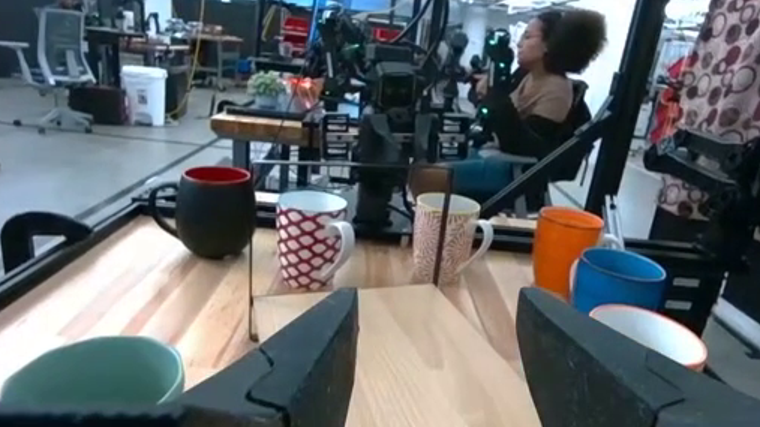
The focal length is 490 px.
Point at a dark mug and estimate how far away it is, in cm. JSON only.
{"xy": [215, 209], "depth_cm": 60.6}
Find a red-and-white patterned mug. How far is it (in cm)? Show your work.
Pixel: (315, 234)
Edges: (277, 242), (353, 237)
Size in pixels = sqrt((353 - 277)**2 + (242 - 237)**2) = 76 px
Actual size ~ 9.2 cm
Depth = focal length * actual size / size in pixels = 490 * 9.2 / 76 = 59.3 cm
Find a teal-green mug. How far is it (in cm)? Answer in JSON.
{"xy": [105, 370], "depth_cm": 30.4}
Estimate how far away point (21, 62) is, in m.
4.741
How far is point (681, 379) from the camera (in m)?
0.065
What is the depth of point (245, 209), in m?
0.631
